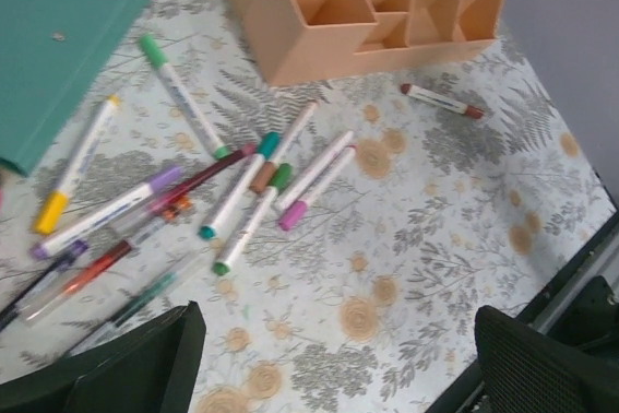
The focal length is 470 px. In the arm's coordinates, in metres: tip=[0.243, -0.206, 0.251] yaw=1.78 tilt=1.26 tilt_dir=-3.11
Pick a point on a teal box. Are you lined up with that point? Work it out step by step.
Teal box: at (1, 21)
Going straight down, the gripper lands at: (182, 371)
Gap right in the image: about -0.161 m
Gap up in the image: about 0.240 m
Image right, in the arm's axes = (cos(yaw), sin(yaw)) = (cos(1.78), sin(1.78)) = (-0.208, 0.978)
Image up, in the arm's axes = (-sin(yaw), cos(yaw)) = (-0.978, -0.208)
Move = gap right * image right + gap up * image up = -0.161 * (-0.208, 0.978) + 0.240 * (-0.978, -0.208) = (-0.201, -0.207) m
New position = tip + move = (0.243, -0.206) + (-0.201, -0.207) = (0.042, -0.413) m
Distance to move = sqrt((-0.201)^2 + (-0.207)^2) = 0.289 m
Lined up (within 0.02 m)? 0.289 >= 0.02, so no
